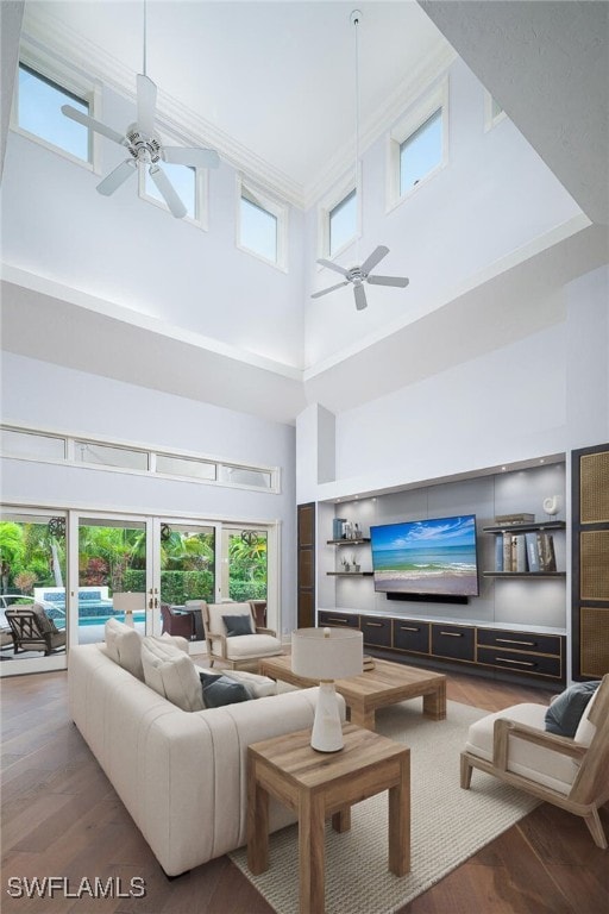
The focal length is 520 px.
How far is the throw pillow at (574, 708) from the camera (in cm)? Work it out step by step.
Opposite edges: (590, 681), (562, 737)
Real span ≈ 32.7 cm
Span in pixels = sqrt((590 - 562)^2 + (737 - 681)^2) = 63 px
Depth = focal length * real span / span in pixels = 520 * 32.7 / 63 = 269.9 cm
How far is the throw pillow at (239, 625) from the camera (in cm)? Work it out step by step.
Opposite edges: (223, 625), (252, 625)
Real span ≈ 34.1 cm
Span in pixels = 252 - 223 = 29 px
Depth = focal length * real span / span in pixels = 520 * 34.1 / 29 = 611.4 cm
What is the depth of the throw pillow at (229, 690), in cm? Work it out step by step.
Opposite edges: (202, 695), (252, 695)
Real span ≈ 26.3 cm
Span in pixels = 252 - 202 = 50 px
Depth = focal length * real span / span in pixels = 520 * 26.3 / 50 = 273.5 cm
